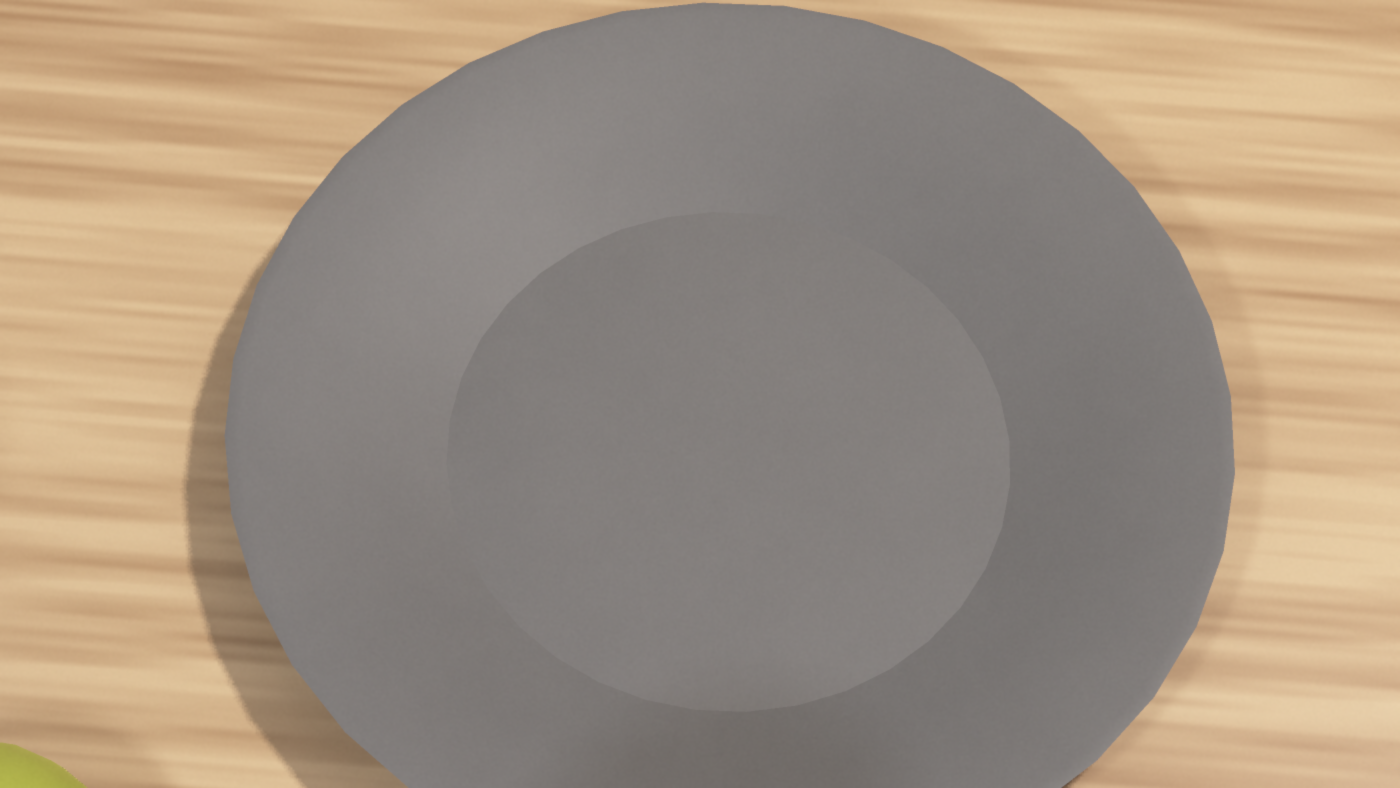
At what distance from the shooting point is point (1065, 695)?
646mm

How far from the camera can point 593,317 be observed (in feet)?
2.291

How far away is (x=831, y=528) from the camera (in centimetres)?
67.5

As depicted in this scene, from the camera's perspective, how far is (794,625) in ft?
2.181

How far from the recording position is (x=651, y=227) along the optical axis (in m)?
0.709

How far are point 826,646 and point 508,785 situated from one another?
0.240 ft

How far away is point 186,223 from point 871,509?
16.2 cm

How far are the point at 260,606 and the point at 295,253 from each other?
7.5 centimetres

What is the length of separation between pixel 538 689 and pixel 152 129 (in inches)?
6.40

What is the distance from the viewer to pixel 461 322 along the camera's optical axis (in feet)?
2.279

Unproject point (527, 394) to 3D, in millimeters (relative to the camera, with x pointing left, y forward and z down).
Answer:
(36, 689, 0)

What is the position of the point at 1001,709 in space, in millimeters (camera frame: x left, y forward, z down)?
(-59, 647, 62)

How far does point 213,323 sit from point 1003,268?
169 millimetres

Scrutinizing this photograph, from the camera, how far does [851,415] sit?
688 millimetres

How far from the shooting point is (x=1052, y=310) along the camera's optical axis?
69.4 cm

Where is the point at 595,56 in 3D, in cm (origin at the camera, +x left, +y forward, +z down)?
(2.3, 71.4, -7.3)

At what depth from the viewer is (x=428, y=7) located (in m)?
0.741

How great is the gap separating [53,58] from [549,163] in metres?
0.117
